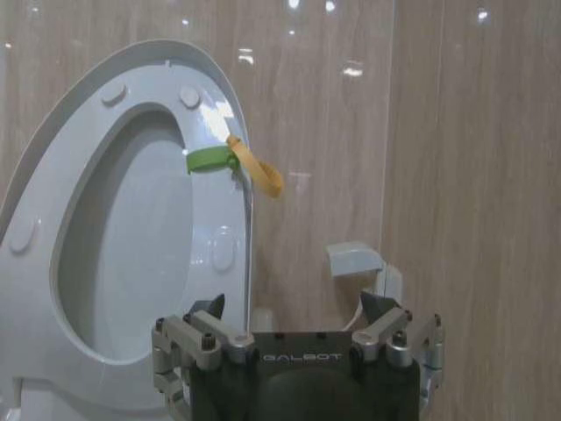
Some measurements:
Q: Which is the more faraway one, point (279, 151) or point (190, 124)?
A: point (279, 151)
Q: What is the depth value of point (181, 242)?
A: 44.8 cm
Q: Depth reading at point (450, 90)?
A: 48.9 cm
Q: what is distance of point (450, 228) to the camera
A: 44.6 cm
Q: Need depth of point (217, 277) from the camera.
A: 35.4 cm
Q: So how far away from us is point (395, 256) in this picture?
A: 64.9 cm
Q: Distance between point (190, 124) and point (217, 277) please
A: 19.5 cm
